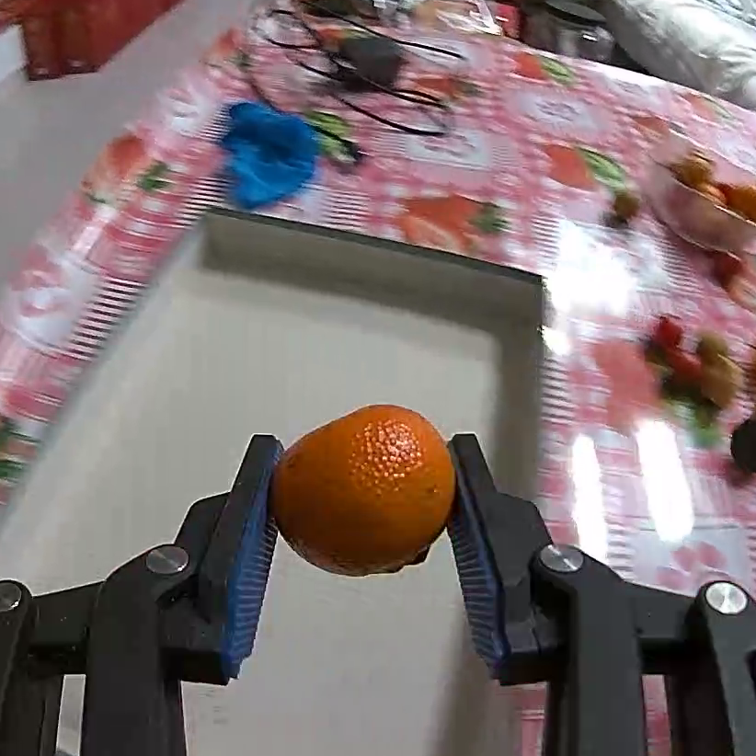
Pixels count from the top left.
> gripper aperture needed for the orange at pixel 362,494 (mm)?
33 millimetres
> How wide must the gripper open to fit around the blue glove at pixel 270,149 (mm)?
68 millimetres
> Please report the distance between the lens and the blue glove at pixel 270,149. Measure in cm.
41.8 centimetres
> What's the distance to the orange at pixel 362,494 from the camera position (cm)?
9.1 centimetres
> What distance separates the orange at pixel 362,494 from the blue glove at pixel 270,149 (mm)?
369 millimetres
